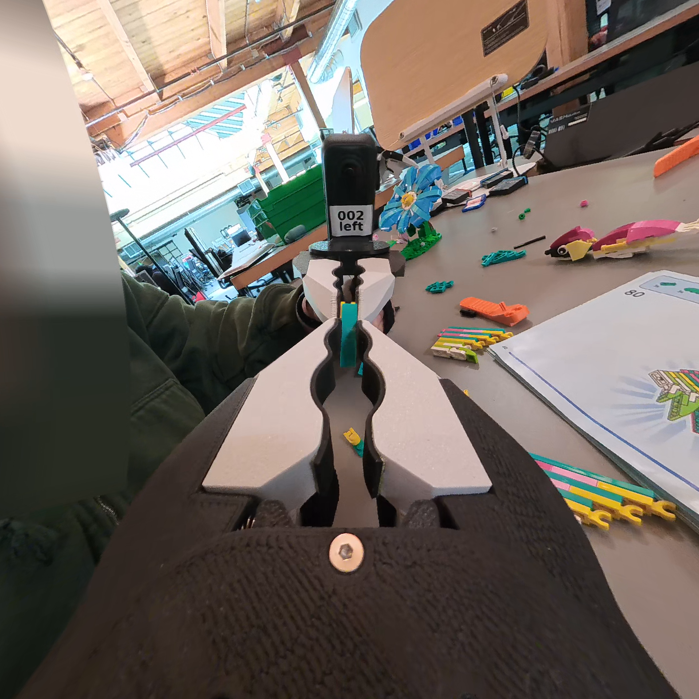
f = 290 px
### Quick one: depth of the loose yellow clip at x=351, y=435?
I'd estimate 21.1 cm.

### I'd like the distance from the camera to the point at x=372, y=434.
It's 7.6 cm away.

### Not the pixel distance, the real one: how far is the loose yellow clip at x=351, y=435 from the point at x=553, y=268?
That's roughly 24.2 cm.

